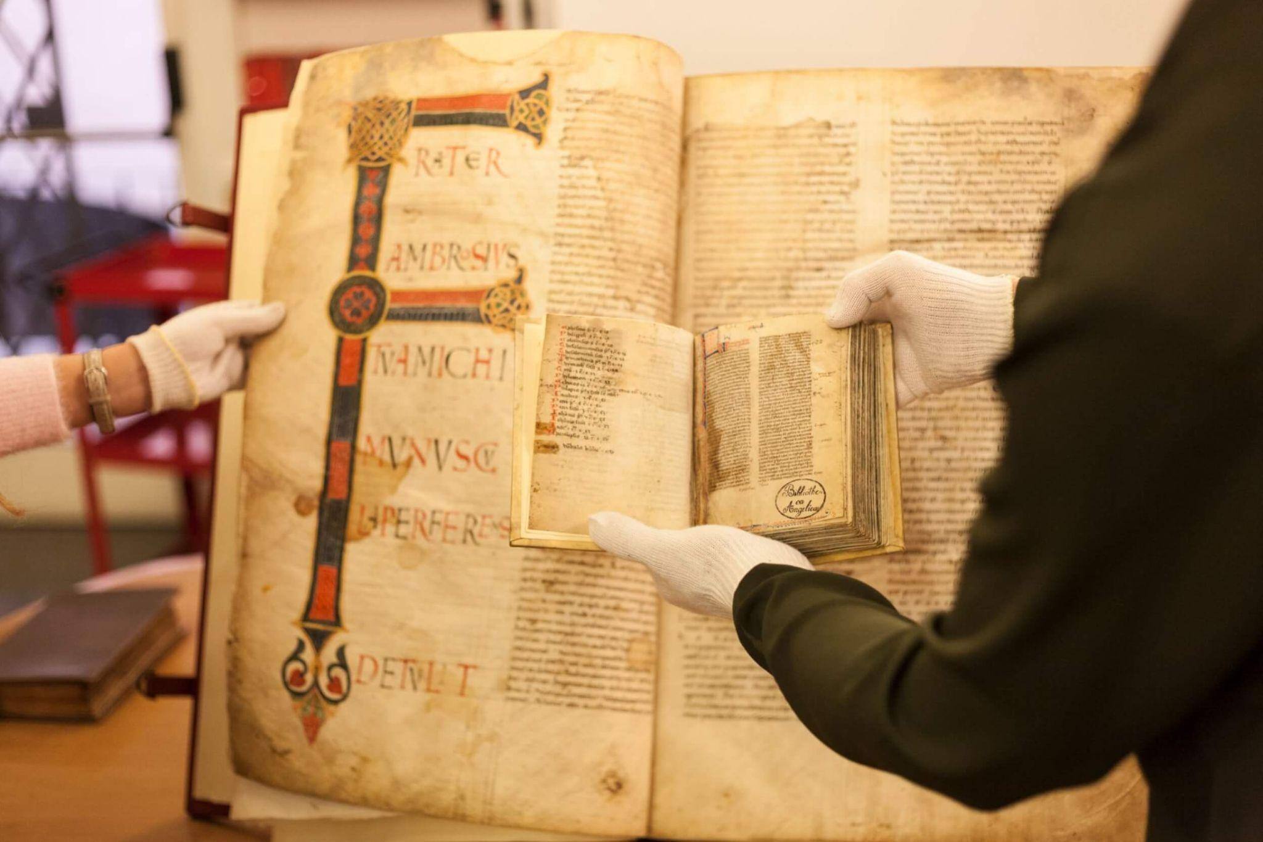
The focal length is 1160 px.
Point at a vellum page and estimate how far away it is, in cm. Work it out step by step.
Position in the image: (613, 424)
Edges: (585, 533), (620, 321)
Span in the image = √((620 − 585)² + (533 − 321)²) = 215 px
Actual span ≈ 13.4 cm
Depth = focal length × actual span ÷ span in the image = 1160 × 13.4 ÷ 215 = 72.3 cm
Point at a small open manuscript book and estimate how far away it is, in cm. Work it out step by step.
Position in the image: (706, 432)
Edges: (517, 421), (896, 443)
Span in the image = √((896 − 517)² + (443 − 421)²) = 380 px
Actual span ≈ 23.5 cm
Depth = focal length × actual span ÷ span in the image = 1160 × 23.5 ÷ 380 = 71.7 cm
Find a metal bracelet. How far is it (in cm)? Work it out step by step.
Position in the image: (98, 390)
Edges: (91, 350), (106, 432)
Span in the image = √((106 − 91)² + (432 − 350)²) = 83 px
Actual span ≈ 5.9 cm
Depth = focal length × actual span ÷ span in the image = 1160 × 5.9 ÷ 83 = 82.5 cm
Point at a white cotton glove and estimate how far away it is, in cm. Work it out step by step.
Position in the image: (691, 557)
Edges: (590, 536), (807, 569)
Span in the image = √((807 − 590)² + (569 − 536)²) = 219 px
Actual span ≈ 12.7 cm
Depth = focal length × actual span ÷ span in the image = 1160 × 12.7 ÷ 219 = 67.3 cm
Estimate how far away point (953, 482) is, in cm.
82.3
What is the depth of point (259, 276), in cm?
89.2
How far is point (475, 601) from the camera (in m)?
0.806
